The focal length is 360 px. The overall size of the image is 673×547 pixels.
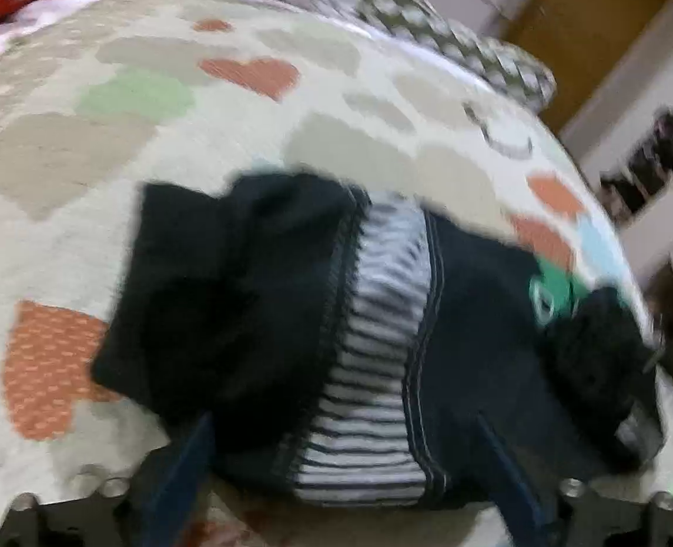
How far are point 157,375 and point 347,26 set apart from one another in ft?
2.034

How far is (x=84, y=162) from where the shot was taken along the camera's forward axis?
162mm

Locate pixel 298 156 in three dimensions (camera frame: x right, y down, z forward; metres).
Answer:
(-0.025, -0.076, 0.224)

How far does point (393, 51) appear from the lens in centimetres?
48.8

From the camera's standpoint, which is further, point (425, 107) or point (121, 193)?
point (425, 107)

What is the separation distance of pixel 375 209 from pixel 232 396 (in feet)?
0.299

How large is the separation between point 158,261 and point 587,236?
1.376 ft

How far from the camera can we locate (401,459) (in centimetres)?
10.7

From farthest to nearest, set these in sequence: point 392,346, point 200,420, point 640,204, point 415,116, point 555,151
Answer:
1. point 640,204
2. point 555,151
3. point 415,116
4. point 392,346
5. point 200,420

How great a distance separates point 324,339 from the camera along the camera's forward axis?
113mm

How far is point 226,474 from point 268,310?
56mm

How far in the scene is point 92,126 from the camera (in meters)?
0.181

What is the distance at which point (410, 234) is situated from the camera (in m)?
0.151

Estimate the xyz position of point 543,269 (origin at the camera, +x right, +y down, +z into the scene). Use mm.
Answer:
(145, -6, 224)

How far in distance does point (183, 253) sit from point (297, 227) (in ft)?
0.134

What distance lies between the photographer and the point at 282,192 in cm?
13.5

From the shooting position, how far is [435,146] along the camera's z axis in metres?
0.312

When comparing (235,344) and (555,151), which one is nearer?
(235,344)

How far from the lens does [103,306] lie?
0.123 metres

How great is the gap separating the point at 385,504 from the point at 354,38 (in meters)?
0.552

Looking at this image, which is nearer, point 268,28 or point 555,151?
point 268,28

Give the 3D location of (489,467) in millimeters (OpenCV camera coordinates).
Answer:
(44, 55, 86)

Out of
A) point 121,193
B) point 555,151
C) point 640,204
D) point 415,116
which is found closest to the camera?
point 121,193
